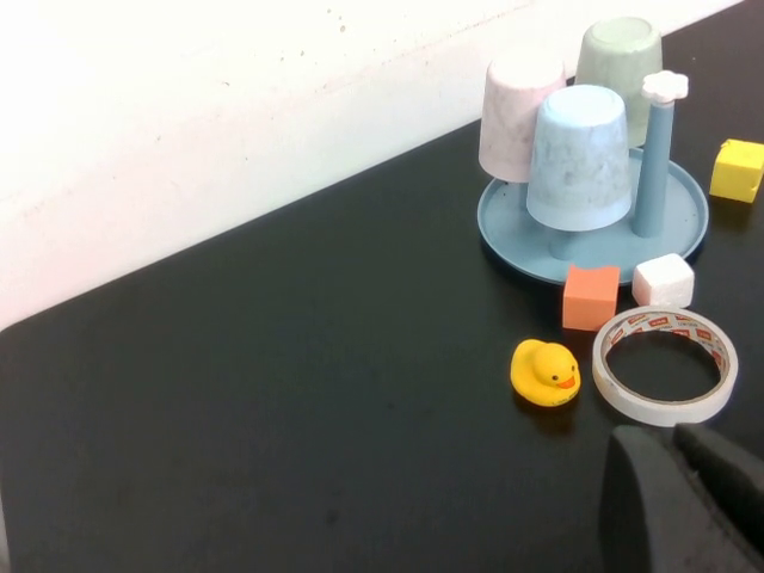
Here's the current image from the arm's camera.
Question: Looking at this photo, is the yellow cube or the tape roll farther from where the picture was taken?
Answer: the yellow cube

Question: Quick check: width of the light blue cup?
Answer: 6.7 cm

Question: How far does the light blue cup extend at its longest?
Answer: 10.3 cm

